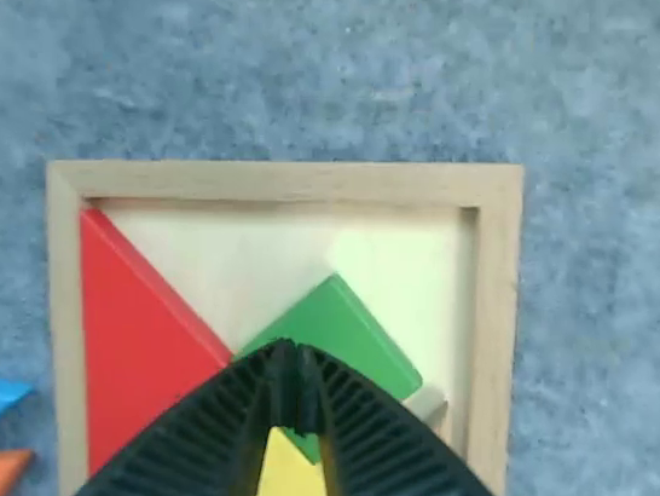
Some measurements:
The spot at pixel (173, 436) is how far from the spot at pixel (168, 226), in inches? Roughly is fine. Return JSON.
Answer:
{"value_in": 3}
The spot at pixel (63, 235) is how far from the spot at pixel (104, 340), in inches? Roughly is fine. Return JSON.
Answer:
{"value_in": 1}
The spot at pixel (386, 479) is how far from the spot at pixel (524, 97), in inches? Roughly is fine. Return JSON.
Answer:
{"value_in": 4}
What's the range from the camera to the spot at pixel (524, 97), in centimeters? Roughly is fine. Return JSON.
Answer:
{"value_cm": 13}
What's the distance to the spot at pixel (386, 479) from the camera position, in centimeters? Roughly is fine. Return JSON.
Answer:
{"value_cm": 9}
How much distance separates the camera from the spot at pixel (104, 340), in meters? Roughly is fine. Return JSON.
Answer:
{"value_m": 0.14}
